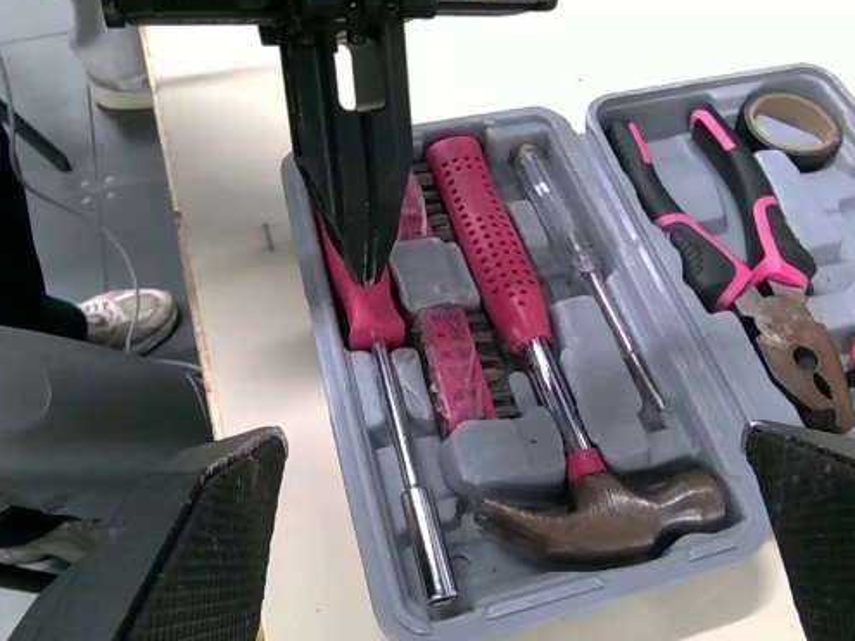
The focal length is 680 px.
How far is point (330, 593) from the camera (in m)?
0.203
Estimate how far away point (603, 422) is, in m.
0.220
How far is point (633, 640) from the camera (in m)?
0.194
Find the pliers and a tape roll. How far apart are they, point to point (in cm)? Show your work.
Pliers: at (767, 287), depth ≈ 24.6 cm
Tape roll: at (786, 123), depth ≈ 29.3 cm
Offset across the image ≈ 8.7 cm
Depth offset = 29.3 − 24.6 = 4.7 cm
Distance = √(offset across the image² + depth offset²) = √(8.7² + 4.7²) = 9.9 cm
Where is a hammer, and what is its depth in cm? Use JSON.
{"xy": [614, 522], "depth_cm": 20.1}
